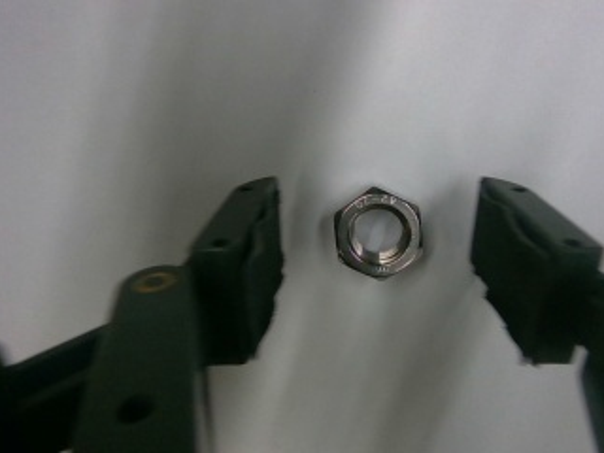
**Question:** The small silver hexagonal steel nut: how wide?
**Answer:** roughly 0.8 in

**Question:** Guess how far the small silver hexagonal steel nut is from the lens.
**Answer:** roughly 4.1 in

